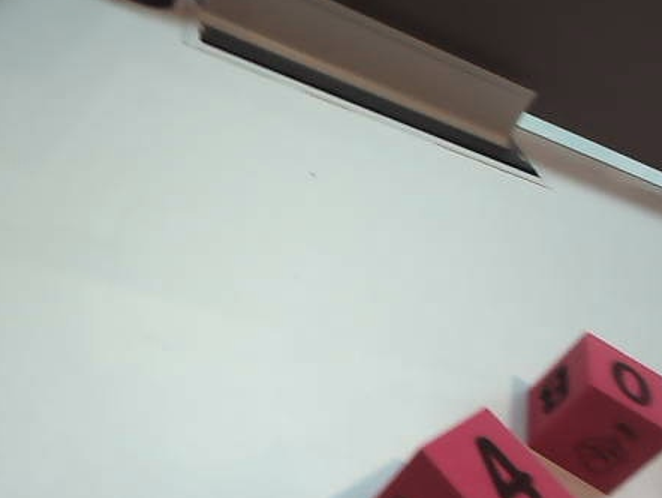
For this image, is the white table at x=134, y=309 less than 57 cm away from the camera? Yes.
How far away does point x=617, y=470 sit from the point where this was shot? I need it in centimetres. 35.0 cm.
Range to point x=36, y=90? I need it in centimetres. 40.9 cm.
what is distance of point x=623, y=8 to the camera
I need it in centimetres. 74.9 cm.
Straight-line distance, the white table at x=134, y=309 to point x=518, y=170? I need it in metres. 0.520 m.
